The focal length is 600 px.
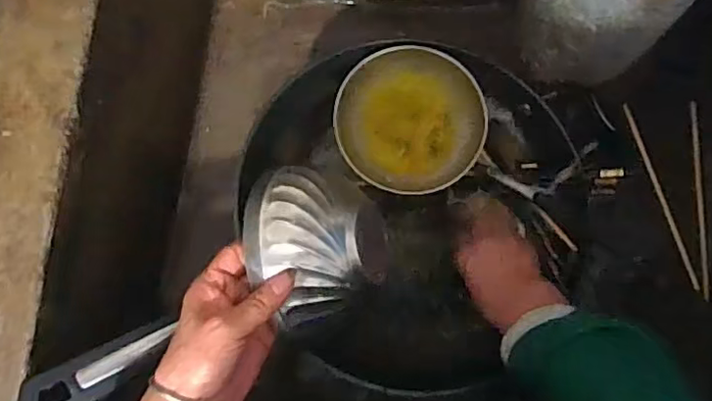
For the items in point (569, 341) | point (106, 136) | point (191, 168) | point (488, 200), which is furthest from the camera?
point (191, 168)

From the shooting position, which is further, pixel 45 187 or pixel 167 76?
pixel 167 76

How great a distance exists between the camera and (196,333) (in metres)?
0.41

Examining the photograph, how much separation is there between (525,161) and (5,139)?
0.48 m

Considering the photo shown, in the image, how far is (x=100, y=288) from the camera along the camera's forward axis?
0.55 metres

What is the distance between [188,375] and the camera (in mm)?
399

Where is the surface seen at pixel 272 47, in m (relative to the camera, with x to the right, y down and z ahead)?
(-0.101, -0.187, 0.738)

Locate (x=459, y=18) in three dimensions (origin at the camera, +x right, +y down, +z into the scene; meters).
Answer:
(0.117, -0.205, 0.668)

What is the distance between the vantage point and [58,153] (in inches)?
18.32

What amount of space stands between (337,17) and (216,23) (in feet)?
0.47

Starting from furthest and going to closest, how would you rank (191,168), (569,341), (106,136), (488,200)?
(191,168) > (488,200) > (106,136) > (569,341)

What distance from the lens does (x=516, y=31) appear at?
25.15 inches

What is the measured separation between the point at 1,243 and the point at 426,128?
1.304 ft

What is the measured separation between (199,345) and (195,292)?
41 mm

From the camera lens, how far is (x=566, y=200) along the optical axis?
0.60m

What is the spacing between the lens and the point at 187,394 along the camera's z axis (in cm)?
39.7

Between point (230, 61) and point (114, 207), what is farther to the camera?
point (230, 61)

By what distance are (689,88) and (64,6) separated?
0.62 m

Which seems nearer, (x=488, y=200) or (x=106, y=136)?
(x=106, y=136)

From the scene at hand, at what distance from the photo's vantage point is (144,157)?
1.954 feet

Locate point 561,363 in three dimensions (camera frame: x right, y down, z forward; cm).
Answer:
(15.0, 11.9, 42.7)

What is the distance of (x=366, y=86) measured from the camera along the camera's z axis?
0.64 metres

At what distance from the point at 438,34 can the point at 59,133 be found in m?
0.40
